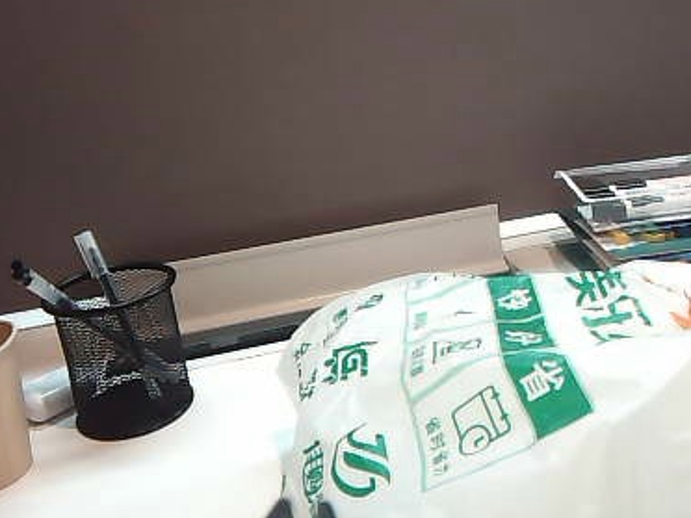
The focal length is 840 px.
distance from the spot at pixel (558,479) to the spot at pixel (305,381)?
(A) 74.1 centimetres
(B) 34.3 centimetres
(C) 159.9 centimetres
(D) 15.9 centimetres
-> (D) 15.9 centimetres
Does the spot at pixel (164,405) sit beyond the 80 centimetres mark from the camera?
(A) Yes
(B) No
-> (B) No
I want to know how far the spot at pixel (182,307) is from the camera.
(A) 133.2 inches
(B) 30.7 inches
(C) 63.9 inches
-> (B) 30.7 inches
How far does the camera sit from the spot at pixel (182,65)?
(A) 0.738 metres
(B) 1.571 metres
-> (A) 0.738 metres
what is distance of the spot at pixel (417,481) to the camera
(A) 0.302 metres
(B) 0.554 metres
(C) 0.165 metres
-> (A) 0.302 metres
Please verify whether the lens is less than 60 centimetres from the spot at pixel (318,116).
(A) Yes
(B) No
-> (B) No
